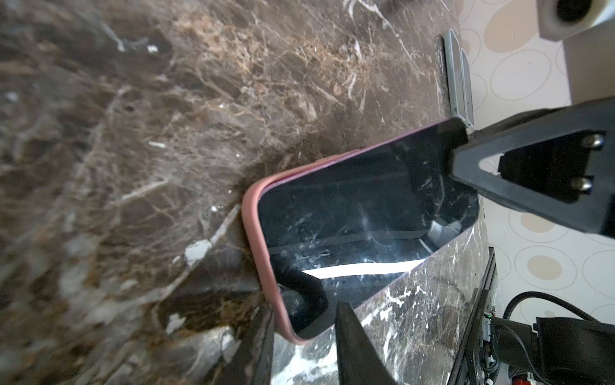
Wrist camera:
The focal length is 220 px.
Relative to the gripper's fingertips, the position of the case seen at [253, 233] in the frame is higher.
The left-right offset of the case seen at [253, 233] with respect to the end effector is 2 cm to the left.
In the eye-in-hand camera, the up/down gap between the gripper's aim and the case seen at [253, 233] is 3 cm up.
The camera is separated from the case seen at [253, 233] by 9 cm.
